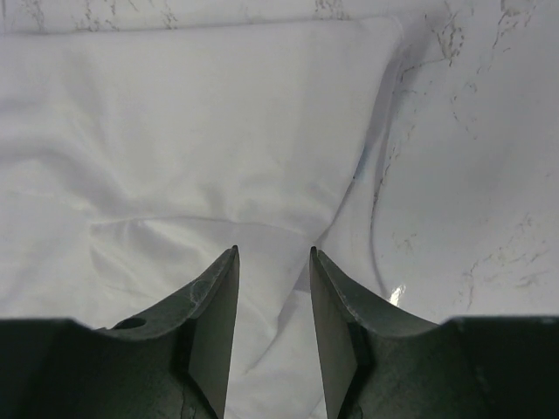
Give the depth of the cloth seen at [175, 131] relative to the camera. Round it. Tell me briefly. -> Depth: 24cm.
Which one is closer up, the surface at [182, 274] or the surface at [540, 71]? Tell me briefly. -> The surface at [540, 71] is closest.
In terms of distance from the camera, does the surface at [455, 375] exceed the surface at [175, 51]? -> no
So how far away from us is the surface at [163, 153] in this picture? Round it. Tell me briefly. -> The camera is 25cm from the surface at [163, 153].
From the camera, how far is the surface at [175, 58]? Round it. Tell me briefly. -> About 23cm.
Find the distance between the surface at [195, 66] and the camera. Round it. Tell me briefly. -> The camera is 23cm from the surface at [195, 66].
